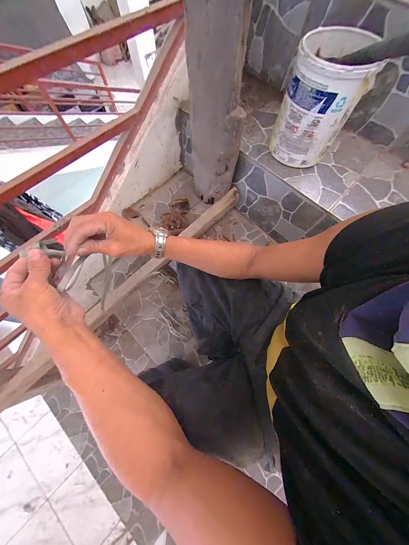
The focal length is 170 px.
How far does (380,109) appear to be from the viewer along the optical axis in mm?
485

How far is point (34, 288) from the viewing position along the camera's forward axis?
23.6cm

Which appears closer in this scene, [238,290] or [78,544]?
[238,290]

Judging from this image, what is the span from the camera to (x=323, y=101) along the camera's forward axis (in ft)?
1.204

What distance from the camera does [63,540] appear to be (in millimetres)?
1079

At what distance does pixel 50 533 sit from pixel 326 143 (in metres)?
2.395

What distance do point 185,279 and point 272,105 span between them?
0.657 metres

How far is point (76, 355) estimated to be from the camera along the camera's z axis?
0.793ft

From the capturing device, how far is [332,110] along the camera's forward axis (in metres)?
0.381

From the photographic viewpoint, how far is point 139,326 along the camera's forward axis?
2.554 ft

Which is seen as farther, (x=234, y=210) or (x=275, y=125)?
(x=234, y=210)

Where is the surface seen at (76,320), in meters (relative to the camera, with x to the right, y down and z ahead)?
(-0.200, 0.075, 0.272)

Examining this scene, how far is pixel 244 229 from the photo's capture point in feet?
2.304

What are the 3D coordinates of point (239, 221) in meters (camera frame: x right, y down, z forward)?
(0.143, -0.209, 0.714)

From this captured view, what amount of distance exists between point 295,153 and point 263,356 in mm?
533

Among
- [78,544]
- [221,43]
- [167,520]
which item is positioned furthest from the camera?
[78,544]

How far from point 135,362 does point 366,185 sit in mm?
1190

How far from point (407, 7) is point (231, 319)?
782mm

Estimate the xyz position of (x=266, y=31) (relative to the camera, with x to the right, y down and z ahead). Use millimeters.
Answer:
(174, -677, 490)

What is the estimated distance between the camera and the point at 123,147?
22.54 inches

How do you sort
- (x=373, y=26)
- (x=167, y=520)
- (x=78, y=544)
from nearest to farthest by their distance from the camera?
(x=167, y=520), (x=373, y=26), (x=78, y=544)

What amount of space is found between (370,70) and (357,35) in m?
0.137

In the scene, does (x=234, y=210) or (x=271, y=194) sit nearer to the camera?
(x=271, y=194)
